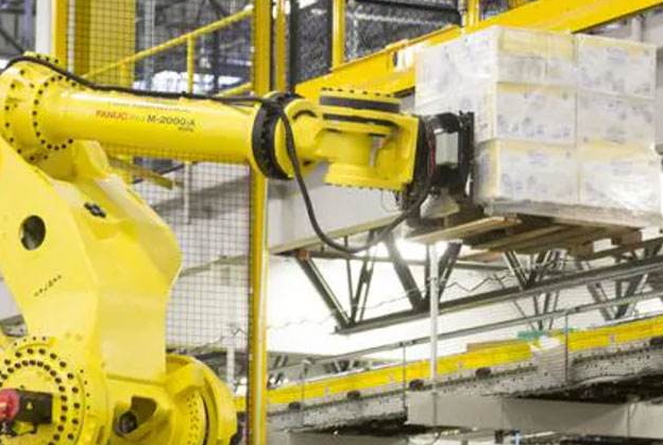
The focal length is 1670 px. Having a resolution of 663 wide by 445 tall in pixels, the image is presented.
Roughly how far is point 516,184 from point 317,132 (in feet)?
3.01

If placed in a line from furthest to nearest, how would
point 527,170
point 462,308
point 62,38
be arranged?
point 462,308
point 62,38
point 527,170

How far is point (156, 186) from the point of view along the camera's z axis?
38.9 ft

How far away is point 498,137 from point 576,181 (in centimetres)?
43

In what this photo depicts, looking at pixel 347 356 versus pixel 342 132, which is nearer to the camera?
pixel 342 132

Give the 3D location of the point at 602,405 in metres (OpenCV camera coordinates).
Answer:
(2.21, 1.49, 13.67)

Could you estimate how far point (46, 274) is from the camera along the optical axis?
8.00 m

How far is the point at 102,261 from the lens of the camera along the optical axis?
795 cm

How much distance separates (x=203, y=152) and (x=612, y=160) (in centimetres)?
190

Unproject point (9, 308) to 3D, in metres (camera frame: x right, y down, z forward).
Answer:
(-2.89, 0.77, 14.93)

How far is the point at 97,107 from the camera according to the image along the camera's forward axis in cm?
809

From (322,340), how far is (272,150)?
954 cm

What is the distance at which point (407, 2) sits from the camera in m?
13.2

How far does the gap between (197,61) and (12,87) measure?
21.3 feet

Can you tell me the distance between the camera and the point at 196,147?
7824 millimetres

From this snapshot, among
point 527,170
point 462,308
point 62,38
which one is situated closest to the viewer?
point 527,170

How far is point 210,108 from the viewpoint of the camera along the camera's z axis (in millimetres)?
7851

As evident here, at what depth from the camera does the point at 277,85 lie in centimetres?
1087

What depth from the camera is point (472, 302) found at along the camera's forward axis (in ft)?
47.9

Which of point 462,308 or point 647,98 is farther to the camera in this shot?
point 462,308

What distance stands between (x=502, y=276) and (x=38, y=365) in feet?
26.9

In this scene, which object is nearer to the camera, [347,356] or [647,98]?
[647,98]

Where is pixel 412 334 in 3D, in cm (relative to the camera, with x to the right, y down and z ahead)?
(83, 114, 1712)
